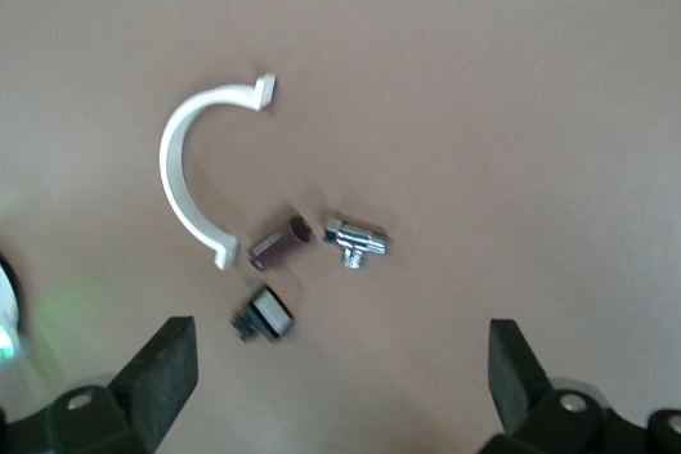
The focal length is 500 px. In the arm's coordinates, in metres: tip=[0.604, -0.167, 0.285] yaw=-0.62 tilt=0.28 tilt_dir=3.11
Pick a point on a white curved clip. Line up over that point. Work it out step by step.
White curved clip: at (173, 163)
Spot straight below the gripper: (438, 150)
Error right in the image ≈ -0.265 m
Error up in the image ≈ -0.020 m
Image right, in the arm's axes = (cos(yaw), sin(yaw)) = (cos(-0.62), sin(-0.62)) = (0.814, -0.581)
Image up, in the arm's axes = (-sin(yaw), cos(yaw)) = (0.581, 0.814)
Move = error right · image right + error up · image up = -0.265 · (0.814, -0.581) + (-0.020) · (0.581, 0.814) = (-0.227, 0.138) m
Goal = tip + move = (0.604, -0.167) + (-0.227, 0.138) = (0.377, -0.029) m
Length of the move = √((-0.227)² + 0.138²) = 0.266 m
Already lined up (within 0.02 m)? 0.266 ≥ 0.02, so no
